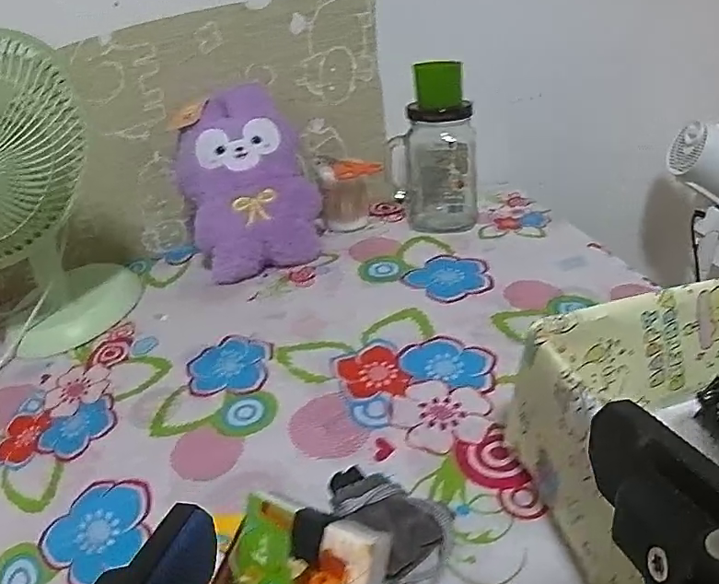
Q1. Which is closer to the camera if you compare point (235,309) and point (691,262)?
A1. point (235,309)

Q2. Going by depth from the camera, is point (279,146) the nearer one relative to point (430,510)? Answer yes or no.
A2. no

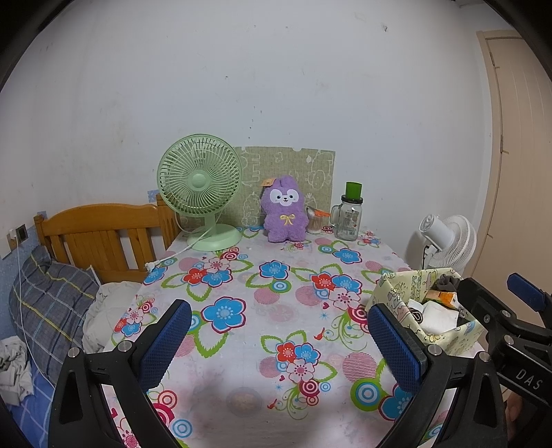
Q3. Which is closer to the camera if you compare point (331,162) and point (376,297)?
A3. point (376,297)

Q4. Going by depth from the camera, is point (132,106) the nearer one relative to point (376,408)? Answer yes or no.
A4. no

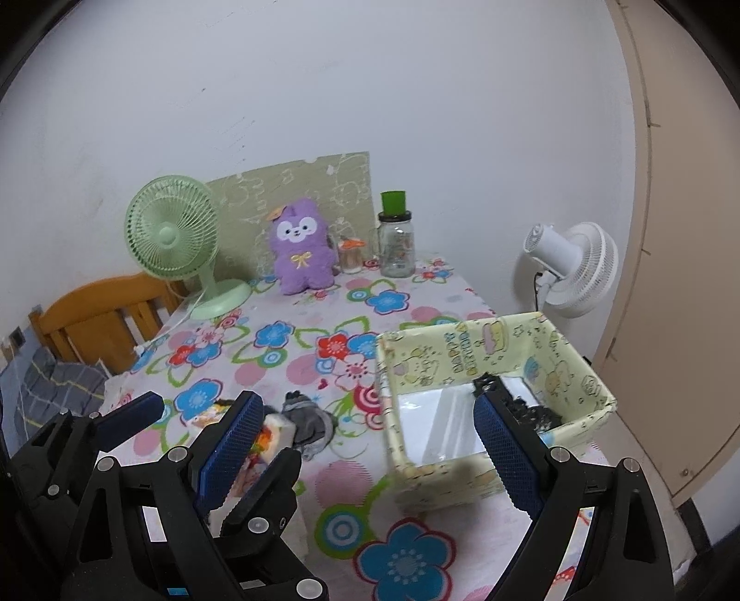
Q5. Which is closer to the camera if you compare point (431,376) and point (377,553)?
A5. point (377,553)

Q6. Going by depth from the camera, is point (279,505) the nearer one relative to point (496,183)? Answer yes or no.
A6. yes

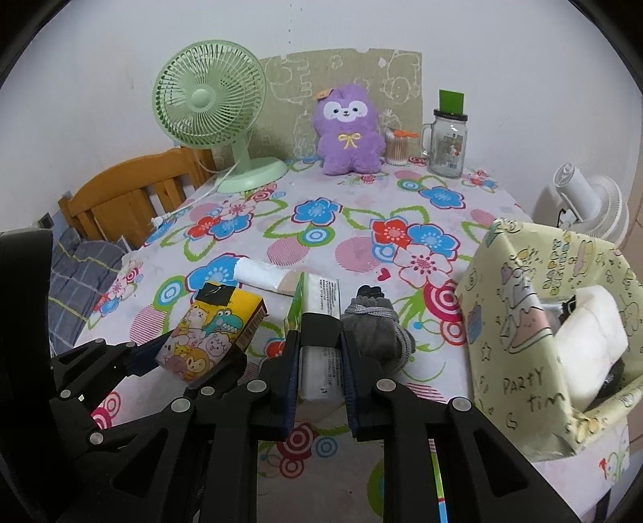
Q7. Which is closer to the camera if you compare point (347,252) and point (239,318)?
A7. point (239,318)

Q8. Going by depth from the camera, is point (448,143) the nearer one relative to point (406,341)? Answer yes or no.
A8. no

